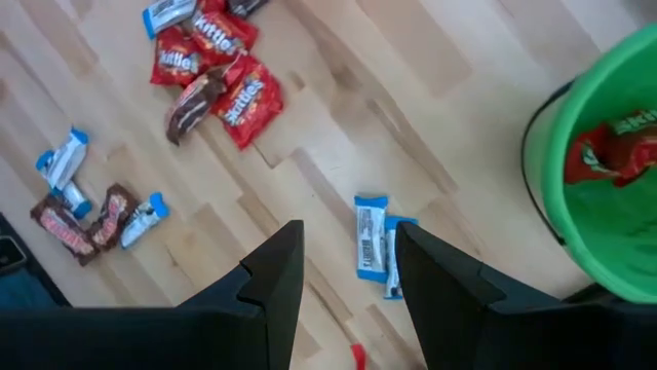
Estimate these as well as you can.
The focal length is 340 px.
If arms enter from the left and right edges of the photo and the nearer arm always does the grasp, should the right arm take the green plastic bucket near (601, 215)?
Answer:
Yes
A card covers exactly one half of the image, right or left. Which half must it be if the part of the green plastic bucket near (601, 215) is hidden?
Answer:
Right
